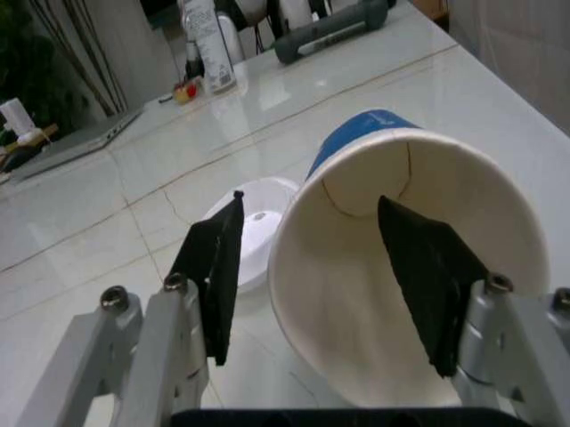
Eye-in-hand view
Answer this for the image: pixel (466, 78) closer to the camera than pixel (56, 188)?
Yes

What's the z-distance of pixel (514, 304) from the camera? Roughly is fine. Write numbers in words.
Sixty-five millimetres

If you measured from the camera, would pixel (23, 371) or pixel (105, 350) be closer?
Pixel (105, 350)

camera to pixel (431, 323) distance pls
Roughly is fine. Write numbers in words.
Ninety millimetres

